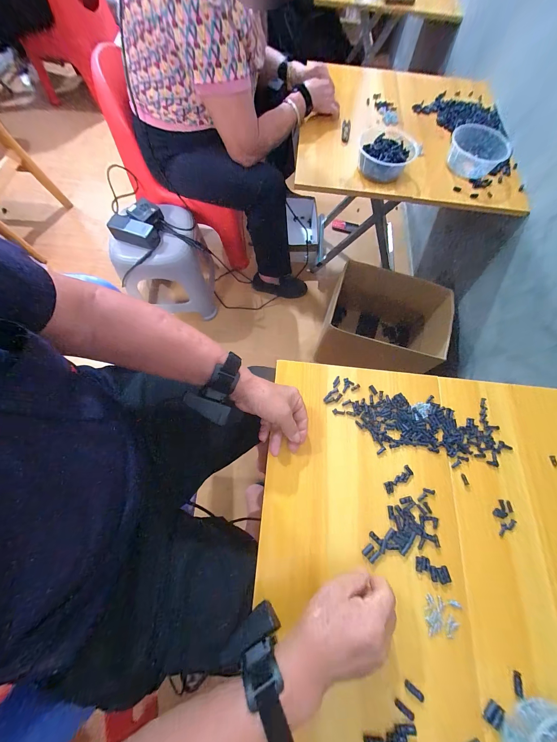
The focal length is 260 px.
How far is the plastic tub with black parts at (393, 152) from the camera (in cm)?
66.9
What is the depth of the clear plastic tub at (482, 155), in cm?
67.8
